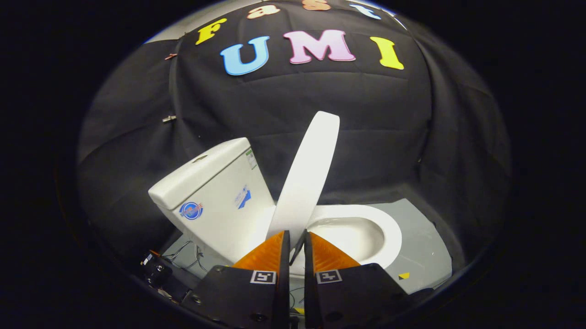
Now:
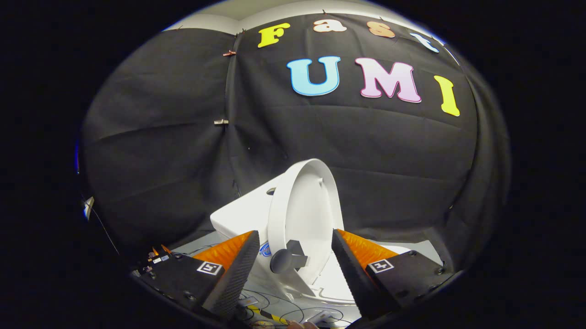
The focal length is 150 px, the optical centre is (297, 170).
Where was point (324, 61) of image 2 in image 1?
[253, 42]
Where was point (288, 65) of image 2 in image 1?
[221, 53]
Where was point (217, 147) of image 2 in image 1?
[172, 143]
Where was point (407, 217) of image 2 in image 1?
[371, 175]
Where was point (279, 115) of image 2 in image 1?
[217, 99]
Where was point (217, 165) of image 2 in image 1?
[175, 159]
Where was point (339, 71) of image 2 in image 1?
[268, 47]
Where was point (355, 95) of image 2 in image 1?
[285, 64]
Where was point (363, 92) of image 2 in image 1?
[292, 60]
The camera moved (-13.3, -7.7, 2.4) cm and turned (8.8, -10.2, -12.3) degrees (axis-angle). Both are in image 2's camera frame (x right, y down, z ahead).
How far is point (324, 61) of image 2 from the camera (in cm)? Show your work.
Match in image 1: (253, 42)
Lens distortion: too large to triangulate
Depth ≈ 66.9 cm
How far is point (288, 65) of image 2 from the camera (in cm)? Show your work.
Match in image 1: (221, 53)
Lens distortion: too large to triangulate
Depth ≈ 75.0 cm
